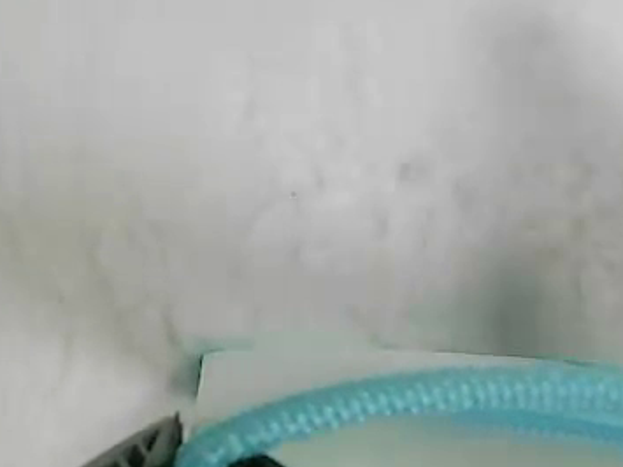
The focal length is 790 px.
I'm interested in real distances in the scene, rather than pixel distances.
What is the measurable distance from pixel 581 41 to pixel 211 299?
175 mm

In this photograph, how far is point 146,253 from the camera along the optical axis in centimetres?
29.2

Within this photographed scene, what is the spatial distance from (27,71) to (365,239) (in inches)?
5.70

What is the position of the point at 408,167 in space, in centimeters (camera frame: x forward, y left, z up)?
(31.0, -3.6, 2.5)

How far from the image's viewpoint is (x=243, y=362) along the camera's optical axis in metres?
0.286

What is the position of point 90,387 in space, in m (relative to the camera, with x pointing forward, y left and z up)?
(0.281, 0.081, -0.056)

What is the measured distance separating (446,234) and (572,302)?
0.177 ft

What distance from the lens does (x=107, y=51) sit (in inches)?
11.97

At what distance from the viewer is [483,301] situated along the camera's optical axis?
30.6 centimetres

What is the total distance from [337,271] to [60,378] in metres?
0.110

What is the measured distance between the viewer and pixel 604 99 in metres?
0.324

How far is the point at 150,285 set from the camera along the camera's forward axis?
290 millimetres

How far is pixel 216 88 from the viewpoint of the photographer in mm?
306

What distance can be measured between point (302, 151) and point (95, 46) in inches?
3.54

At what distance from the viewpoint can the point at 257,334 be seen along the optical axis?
0.957 ft

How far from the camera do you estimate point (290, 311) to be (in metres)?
0.295

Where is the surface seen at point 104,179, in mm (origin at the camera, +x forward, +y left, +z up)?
(295, 78, 20)

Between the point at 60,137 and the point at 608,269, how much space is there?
8.43 inches
